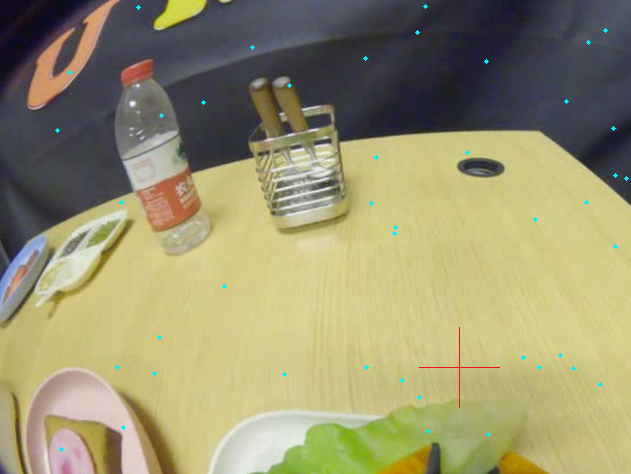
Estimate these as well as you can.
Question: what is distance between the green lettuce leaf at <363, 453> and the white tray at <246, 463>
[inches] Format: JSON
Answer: {"result_in": 2.9}

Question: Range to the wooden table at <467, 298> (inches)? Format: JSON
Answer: {"result_in": 8.9}

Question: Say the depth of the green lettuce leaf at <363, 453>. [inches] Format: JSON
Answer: {"result_in": 5.2}

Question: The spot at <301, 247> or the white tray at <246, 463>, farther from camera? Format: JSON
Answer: {"result": "spot at <301, 247>"}

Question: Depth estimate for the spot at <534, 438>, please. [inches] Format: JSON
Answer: {"result_in": 5.0}

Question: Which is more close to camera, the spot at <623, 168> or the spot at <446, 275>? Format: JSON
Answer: {"result": "spot at <446, 275>"}

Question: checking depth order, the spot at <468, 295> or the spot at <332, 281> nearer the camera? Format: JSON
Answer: {"result": "spot at <468, 295>"}

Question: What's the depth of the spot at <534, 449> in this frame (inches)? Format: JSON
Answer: {"result_in": 4.7}

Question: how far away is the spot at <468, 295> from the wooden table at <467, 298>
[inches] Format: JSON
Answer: {"result_in": 0.1}

